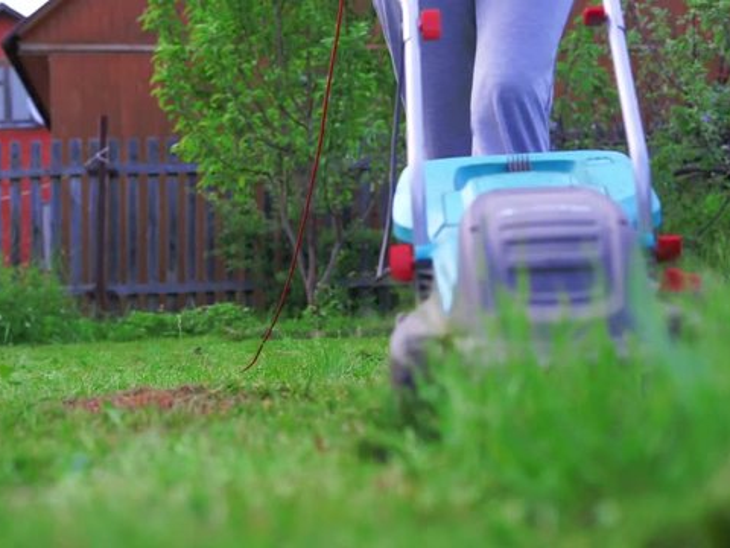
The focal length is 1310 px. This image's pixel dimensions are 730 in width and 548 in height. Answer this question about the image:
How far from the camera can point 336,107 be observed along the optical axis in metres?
8.79

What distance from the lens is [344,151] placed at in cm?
910

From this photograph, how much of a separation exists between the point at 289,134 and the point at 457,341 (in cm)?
691

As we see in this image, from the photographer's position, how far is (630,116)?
282cm

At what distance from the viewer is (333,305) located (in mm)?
8716

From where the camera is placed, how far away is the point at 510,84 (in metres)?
3.12

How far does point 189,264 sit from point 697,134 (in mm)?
4257

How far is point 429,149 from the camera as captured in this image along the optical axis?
12.1 feet

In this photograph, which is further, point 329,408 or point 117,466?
point 329,408

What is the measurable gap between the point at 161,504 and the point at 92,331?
7374 mm

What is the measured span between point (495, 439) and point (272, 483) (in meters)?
0.32

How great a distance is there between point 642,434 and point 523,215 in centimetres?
82

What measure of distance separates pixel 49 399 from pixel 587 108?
6.31 m

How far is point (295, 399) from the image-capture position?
3.09 m

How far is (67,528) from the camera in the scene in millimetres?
1443

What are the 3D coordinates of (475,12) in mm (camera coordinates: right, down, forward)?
(300, -711, 3589)

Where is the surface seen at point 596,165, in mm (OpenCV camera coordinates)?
(504, -236, 2870)

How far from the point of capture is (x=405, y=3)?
3.10m

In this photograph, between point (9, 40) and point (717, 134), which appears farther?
point (9, 40)

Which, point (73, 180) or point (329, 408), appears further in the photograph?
point (73, 180)

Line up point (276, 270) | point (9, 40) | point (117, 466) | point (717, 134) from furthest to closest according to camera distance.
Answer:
point (9, 40) → point (276, 270) → point (717, 134) → point (117, 466)

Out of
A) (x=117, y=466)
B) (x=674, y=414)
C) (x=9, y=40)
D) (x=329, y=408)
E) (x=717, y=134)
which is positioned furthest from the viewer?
(x=9, y=40)

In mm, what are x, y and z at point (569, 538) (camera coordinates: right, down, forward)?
(224, 289, 1447)
